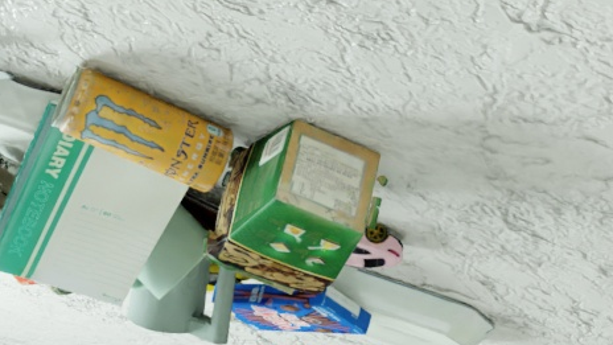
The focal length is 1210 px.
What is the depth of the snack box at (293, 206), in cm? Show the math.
Edges: (321, 127), (271, 284)
Actual size ≈ 13.4 cm
Apparent size = √((321 − 271)² + (284 − 127)²) = 165 px
Distance = focal length × actual size / apparent size = 1210 × 13.4 / 165 = 98.3 cm
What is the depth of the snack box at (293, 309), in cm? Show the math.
Edges: (233, 304), (370, 315)
Actual size ≈ 15.0 cm
Apparent size = √((370 − 233)² + (315 − 304)²) = 137 px
Distance = focal length × actual size / apparent size = 1210 × 15.0 / 137 = 132.5 cm
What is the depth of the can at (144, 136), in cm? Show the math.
Edges: (62, 95), (226, 169)
Actual size ≈ 15.0 cm
Apparent size = √((226 − 62)² + (169 − 95)²) = 180 px
Distance = focal length × actual size / apparent size = 1210 × 15.0 / 180 = 100.8 cm
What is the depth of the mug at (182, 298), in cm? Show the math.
Edges: (124, 302), (232, 302)
Actual size ≈ 11.4 cm
Apparent size = 232 − 124 = 108 px
Distance = focal length × actual size / apparent size = 1210 × 11.4 / 108 = 127.7 cm
